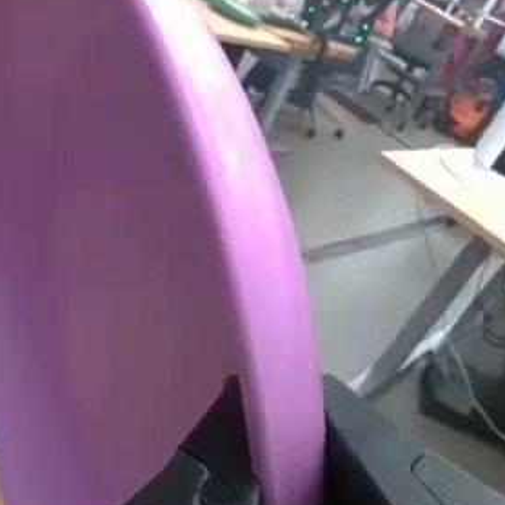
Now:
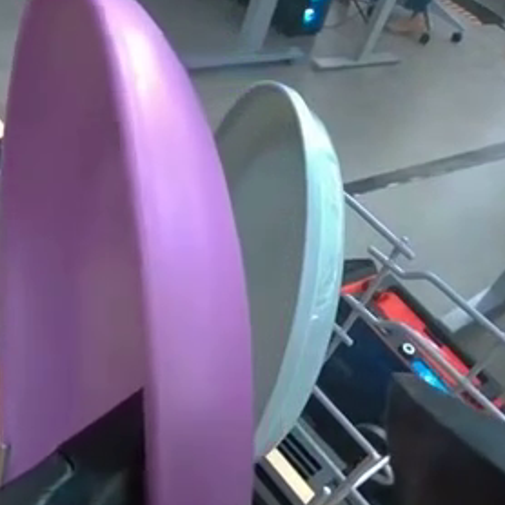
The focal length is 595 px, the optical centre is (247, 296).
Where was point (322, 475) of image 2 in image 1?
out of view
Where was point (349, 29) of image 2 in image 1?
hidden
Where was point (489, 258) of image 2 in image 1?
[371, 339]
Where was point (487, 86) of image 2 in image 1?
[367, 178]
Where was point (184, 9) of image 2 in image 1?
hidden
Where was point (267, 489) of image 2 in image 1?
out of view
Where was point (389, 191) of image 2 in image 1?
hidden
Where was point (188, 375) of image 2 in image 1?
moved
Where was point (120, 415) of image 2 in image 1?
on the gripper
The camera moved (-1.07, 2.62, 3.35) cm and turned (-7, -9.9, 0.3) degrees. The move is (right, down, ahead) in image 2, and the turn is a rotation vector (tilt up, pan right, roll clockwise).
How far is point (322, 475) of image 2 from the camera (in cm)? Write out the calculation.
Same point in image 1: out of view, so can't triangulate
Depth ≈ 35.4 cm
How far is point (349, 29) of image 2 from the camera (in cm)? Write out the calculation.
Same point in image 1: hidden, so can't triangulate
Depth ≈ 337.5 cm
